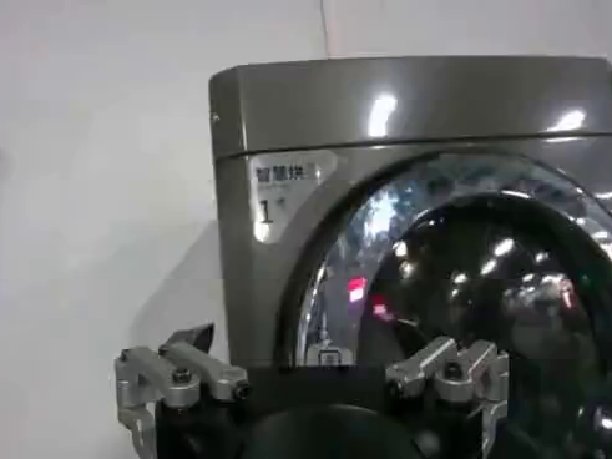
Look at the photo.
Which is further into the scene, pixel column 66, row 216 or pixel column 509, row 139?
pixel column 66, row 216
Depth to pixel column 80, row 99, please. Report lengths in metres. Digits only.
1.32
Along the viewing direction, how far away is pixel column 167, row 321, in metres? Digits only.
1.24
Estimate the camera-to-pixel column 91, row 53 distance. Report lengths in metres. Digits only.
1.35
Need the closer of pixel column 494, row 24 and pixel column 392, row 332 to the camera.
pixel column 392, row 332
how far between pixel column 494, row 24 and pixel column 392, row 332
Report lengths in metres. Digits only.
1.63
